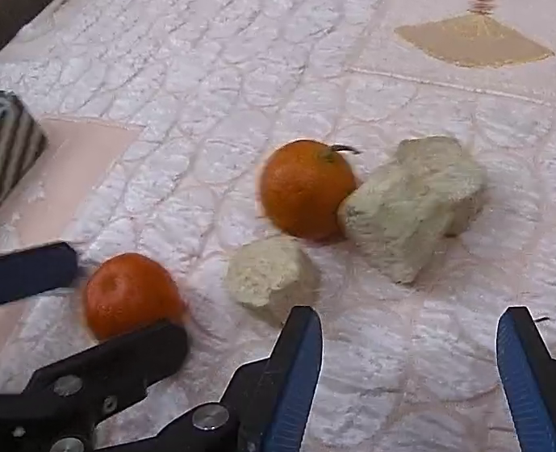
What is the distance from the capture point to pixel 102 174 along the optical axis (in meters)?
0.231

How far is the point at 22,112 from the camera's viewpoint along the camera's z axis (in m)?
0.246

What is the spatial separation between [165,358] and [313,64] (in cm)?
15.2

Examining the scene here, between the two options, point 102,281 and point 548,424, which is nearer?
point 548,424

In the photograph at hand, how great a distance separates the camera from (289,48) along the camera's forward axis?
24.3 cm

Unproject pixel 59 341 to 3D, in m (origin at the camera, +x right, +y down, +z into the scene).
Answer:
(-0.090, 0.046, 0.183)

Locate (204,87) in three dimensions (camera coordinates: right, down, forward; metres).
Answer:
(-0.039, -0.069, 0.246)

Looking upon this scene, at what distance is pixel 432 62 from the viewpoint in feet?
0.675

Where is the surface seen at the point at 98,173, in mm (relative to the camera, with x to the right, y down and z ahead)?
(-90, -24, 233)

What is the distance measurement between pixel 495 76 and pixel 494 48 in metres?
0.022

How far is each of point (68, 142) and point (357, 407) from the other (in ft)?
0.693

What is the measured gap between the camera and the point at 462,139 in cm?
17.5

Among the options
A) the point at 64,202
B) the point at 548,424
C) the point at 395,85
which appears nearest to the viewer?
the point at 548,424

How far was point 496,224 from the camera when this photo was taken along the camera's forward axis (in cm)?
15.0

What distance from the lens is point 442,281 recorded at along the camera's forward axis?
14.6 centimetres

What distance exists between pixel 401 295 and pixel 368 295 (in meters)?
0.010

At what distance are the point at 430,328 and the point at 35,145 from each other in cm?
23.3

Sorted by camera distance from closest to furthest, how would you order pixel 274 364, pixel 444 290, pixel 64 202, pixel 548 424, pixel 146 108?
1. pixel 548 424
2. pixel 274 364
3. pixel 444 290
4. pixel 64 202
5. pixel 146 108

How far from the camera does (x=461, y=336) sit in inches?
5.27

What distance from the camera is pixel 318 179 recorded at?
15.2 cm

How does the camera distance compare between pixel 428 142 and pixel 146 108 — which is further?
pixel 146 108

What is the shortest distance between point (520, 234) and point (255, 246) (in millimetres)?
85

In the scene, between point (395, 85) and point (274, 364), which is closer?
point (274, 364)
